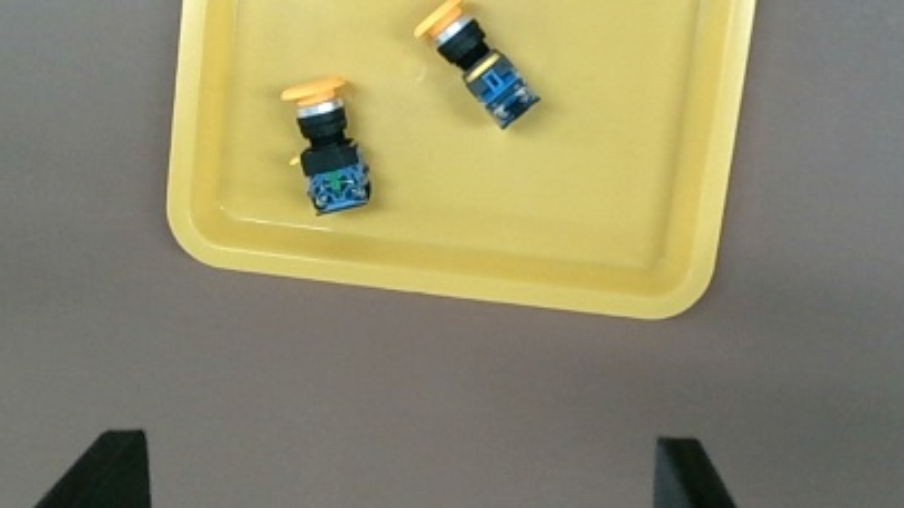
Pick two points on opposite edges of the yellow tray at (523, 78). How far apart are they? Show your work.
Real size ≈ 33.6 cm
Opposite edges: (182, 37), (737, 104)
Size in the image = √((737 - 182)² + (104 - 37)²) = 559 px
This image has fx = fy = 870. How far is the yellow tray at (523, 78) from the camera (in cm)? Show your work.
Depth = focal length × real size / size in the image = 870 × 33.6 / 559 = 52.3 cm
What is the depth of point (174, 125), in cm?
52.0
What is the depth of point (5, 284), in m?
0.556
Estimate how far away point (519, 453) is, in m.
0.565
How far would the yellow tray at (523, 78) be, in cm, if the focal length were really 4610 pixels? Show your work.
Depth = focal length × real size / size in the image = 4610 × 33.6 / 559 = 277.1 cm
